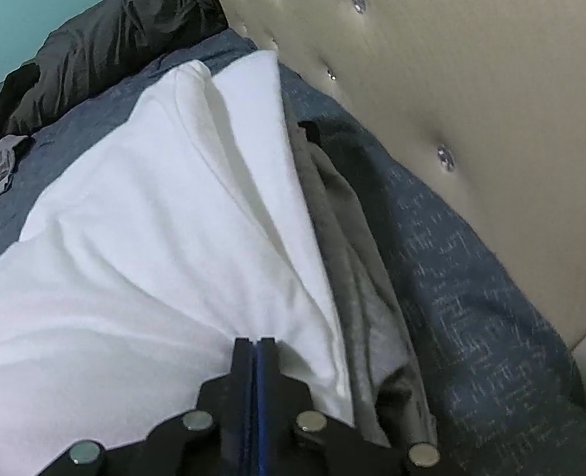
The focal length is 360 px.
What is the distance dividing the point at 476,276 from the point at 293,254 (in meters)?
0.141

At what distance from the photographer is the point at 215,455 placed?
0.066m

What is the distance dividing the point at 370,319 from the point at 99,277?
0.384 feet

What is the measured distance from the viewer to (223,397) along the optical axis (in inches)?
3.42

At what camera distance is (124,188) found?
0.180 metres

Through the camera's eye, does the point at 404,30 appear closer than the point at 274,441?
No

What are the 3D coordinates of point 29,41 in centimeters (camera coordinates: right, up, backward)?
(-84.2, 67.8, -82.2)

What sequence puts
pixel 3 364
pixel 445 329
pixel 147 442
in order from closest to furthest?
pixel 147 442 → pixel 3 364 → pixel 445 329

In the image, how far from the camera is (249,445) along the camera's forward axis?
7.2cm

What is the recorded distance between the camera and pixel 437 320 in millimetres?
202

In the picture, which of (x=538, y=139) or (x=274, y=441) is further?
(x=538, y=139)

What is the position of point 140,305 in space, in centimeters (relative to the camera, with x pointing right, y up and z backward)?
(-5.8, -2.6, -12.7)

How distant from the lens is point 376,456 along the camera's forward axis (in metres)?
0.068

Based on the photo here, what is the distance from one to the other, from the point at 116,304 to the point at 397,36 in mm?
247

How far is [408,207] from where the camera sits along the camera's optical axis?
26.8 cm

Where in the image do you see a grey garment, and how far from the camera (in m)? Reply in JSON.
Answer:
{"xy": [350, 280], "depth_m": 0.154}

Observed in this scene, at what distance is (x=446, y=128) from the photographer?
22.7 centimetres

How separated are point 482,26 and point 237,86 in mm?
154
